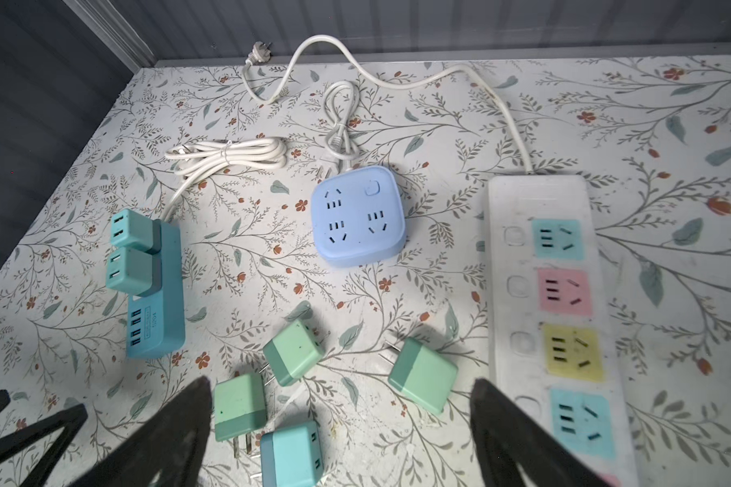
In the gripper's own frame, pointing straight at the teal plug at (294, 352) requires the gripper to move down.
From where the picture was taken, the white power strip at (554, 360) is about 20 cm away.
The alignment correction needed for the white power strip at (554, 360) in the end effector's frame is 16 cm right and 8 cm down.
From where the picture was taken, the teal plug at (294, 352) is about 26 cm away.
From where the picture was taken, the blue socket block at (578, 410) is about 19 cm away.
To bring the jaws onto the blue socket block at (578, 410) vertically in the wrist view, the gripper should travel 10 cm down.
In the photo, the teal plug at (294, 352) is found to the left of the gripper.
